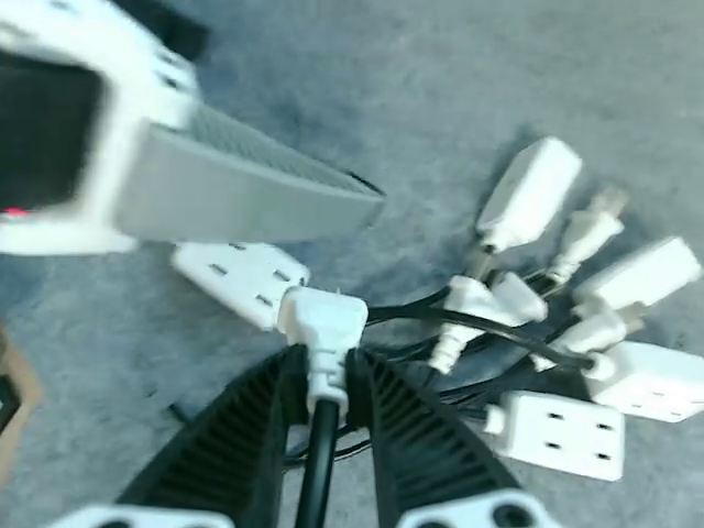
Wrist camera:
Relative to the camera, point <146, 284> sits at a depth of 0.209 meters.
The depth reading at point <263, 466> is 0.090 meters.
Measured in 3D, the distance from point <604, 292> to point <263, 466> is 0.175 meters.
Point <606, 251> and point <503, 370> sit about 0.078 meters from each other.
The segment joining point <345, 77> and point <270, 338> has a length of 0.128 meters.
